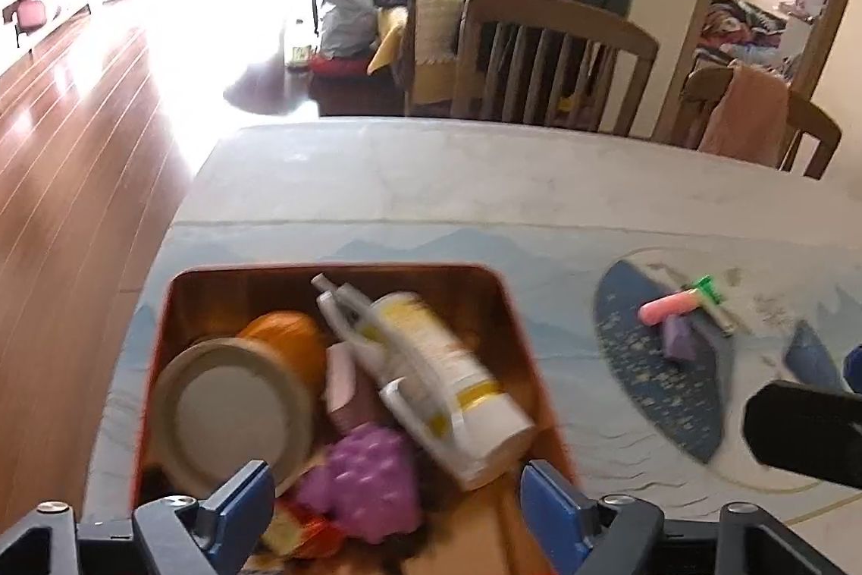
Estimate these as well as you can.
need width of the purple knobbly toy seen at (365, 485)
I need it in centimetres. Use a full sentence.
A grasp on the purple knobbly toy seen at (365, 485) requires a jaw opening of about 4.8 cm.
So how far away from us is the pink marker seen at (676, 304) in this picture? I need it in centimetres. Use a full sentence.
The pink marker seen at (676, 304) has a depth from the camera of 38.6 cm.
